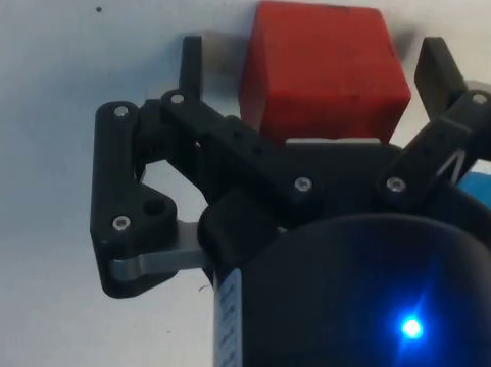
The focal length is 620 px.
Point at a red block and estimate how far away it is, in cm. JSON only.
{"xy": [321, 81], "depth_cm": 20.8}
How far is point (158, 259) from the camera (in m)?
0.148
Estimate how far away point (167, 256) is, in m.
0.148
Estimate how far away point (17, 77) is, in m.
0.259
